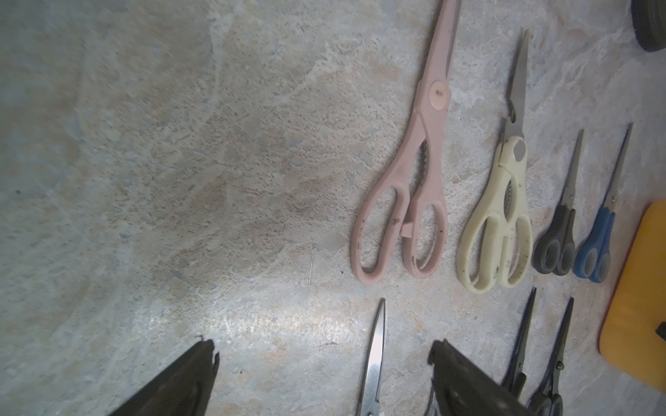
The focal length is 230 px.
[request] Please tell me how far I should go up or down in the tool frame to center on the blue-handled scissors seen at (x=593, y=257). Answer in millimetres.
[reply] down by 64
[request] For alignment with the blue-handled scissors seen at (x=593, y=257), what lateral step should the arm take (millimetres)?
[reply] right by 298
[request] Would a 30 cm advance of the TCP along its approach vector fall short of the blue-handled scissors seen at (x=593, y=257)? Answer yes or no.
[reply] No
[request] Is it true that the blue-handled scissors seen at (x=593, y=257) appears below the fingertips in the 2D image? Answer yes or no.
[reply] No
